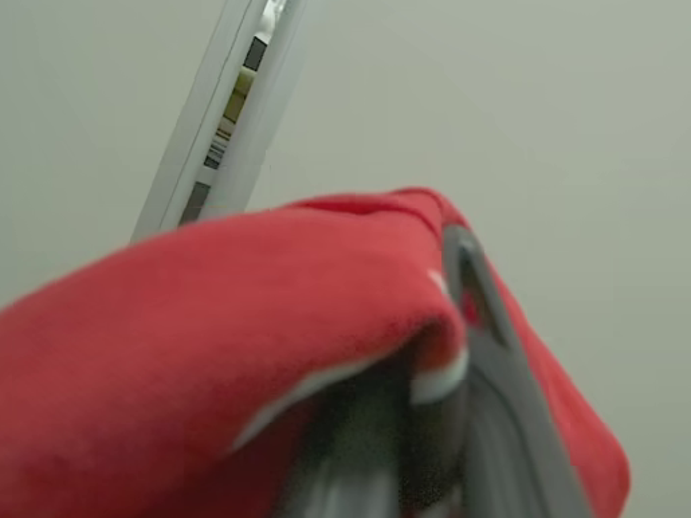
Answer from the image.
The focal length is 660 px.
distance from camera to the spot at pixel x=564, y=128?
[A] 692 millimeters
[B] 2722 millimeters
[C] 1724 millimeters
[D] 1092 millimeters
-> A
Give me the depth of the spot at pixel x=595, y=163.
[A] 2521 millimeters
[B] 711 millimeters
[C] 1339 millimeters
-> B
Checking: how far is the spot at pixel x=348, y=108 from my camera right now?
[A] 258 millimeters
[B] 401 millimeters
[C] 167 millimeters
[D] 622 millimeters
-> D
